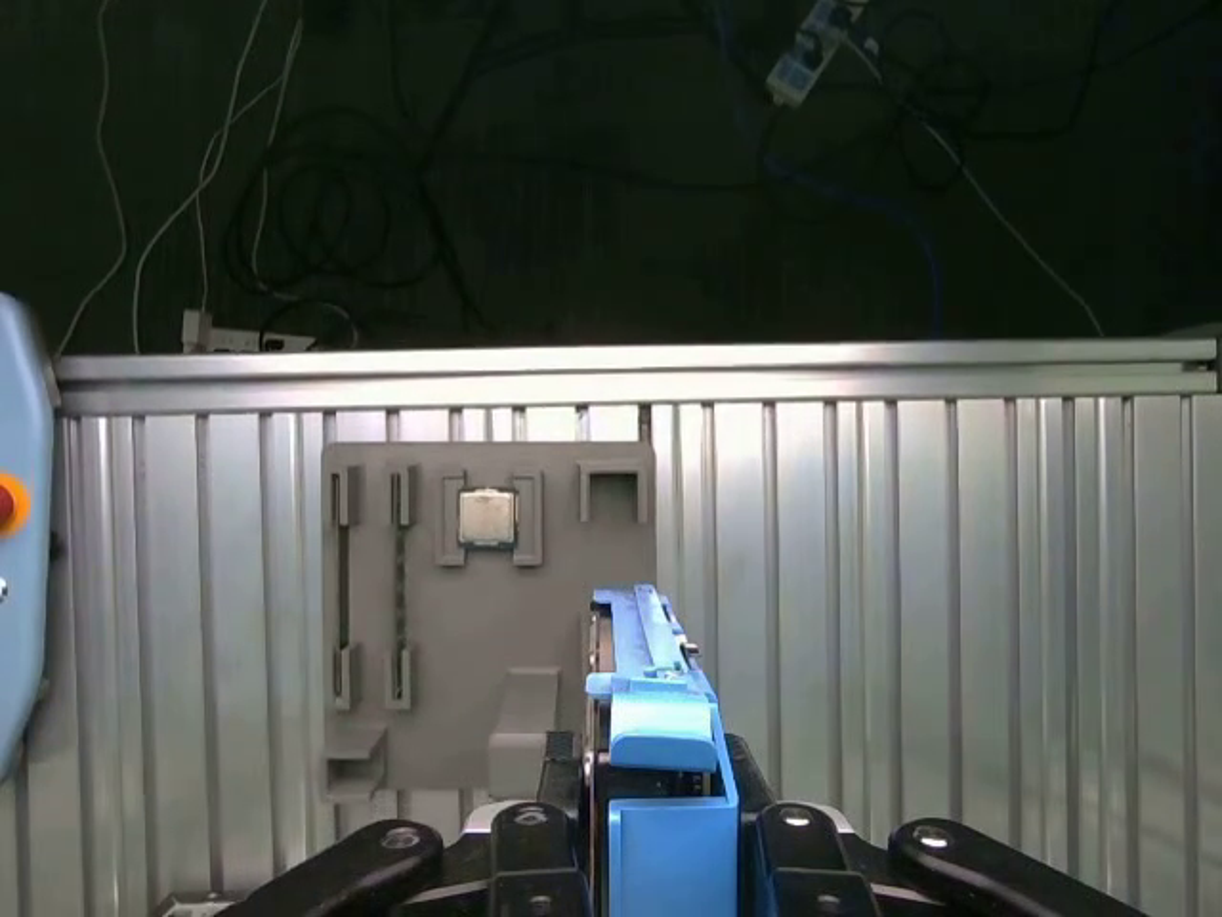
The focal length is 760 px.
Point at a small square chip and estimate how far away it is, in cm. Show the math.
Position in the image: (487, 516)
Opposite edges: (459, 518), (516, 518)
Span in the image = 516 - 459 = 57 px
Physical span ≈ 3.4 cm
Distance = focal length · physical span / span in the image = 760 · 3.4 / 57 = 45.3 cm
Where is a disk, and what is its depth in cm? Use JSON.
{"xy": [661, 734], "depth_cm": 12.6}
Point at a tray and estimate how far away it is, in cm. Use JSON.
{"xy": [476, 631], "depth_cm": 46.7}
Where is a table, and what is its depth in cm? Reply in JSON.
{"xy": [917, 612], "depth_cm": 48.5}
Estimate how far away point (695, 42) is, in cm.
128.6
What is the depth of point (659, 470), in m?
0.48
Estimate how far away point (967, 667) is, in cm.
48.6
